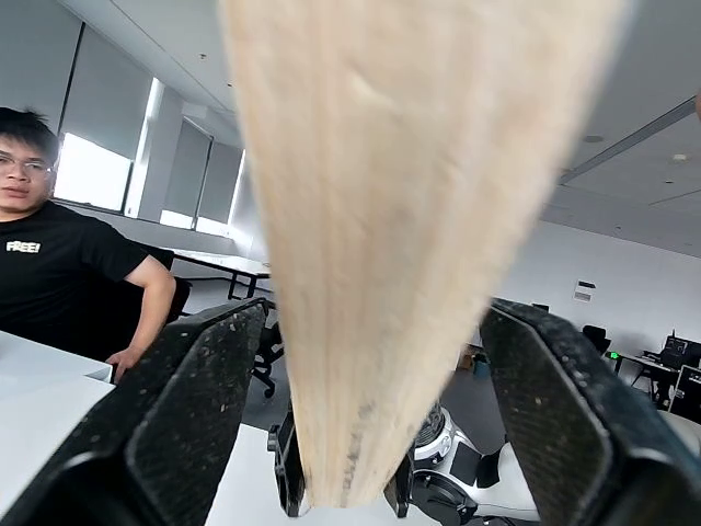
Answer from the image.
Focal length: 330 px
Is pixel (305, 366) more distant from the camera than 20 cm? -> no
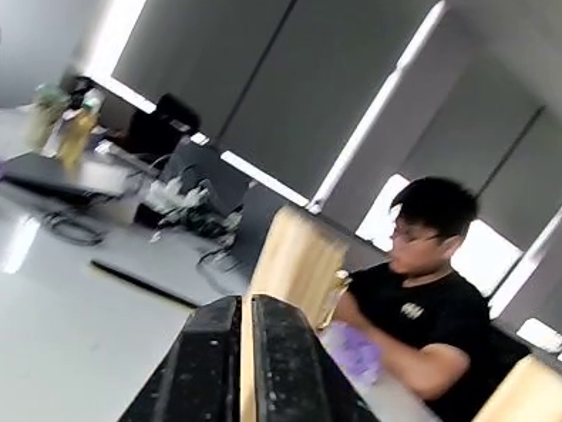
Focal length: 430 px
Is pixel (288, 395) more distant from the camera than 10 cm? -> no
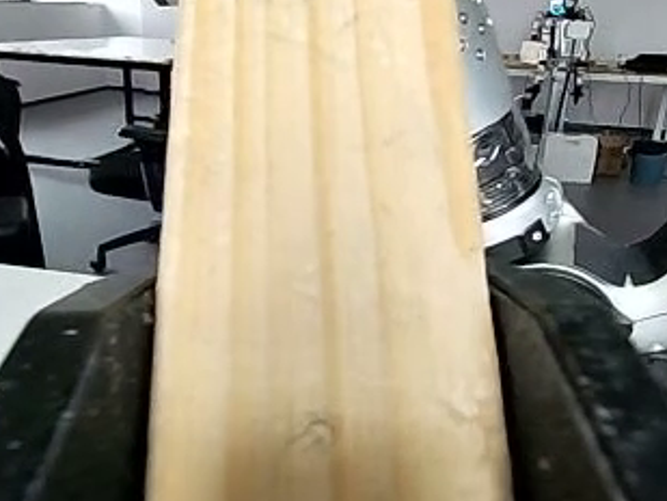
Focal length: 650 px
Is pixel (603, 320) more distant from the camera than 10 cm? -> no
